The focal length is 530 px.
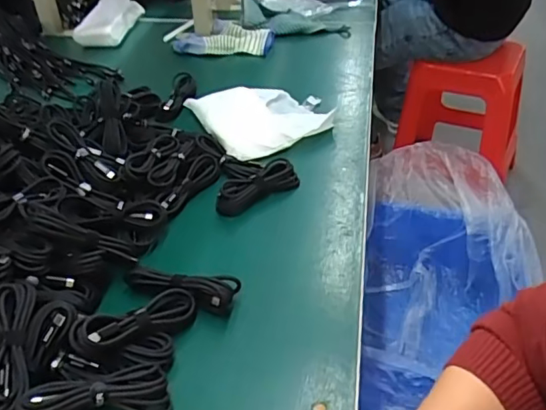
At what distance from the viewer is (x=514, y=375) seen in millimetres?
365

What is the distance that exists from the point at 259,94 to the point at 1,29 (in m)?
0.54

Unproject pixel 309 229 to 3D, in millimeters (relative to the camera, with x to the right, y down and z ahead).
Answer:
(42, 28, 609)

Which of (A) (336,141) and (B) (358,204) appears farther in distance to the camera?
(A) (336,141)

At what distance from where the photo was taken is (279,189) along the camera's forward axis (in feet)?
2.14

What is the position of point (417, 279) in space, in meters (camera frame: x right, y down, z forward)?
(0.423, 0.219, 1.567)

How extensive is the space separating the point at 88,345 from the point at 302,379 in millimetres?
177

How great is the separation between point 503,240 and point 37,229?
1214 mm

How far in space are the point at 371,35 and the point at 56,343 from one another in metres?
0.90

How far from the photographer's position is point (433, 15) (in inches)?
64.91

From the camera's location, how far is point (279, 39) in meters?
1.05

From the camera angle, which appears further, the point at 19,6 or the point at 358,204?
the point at 19,6

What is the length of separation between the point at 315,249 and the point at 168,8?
697 mm

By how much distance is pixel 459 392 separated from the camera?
35.8cm

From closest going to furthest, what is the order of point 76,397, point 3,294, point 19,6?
1. point 76,397
2. point 3,294
3. point 19,6

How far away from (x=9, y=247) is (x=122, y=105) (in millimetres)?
287

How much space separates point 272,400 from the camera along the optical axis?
0.44m

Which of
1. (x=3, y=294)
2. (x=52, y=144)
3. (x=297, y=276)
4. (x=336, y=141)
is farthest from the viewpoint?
(x=336, y=141)

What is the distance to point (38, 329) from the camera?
1.399ft

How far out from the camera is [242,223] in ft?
2.01

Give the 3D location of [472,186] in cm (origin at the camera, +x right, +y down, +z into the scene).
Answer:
(55.8, -5.3, 149.0)

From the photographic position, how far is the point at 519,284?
1.25 metres

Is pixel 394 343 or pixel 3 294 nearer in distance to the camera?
pixel 3 294
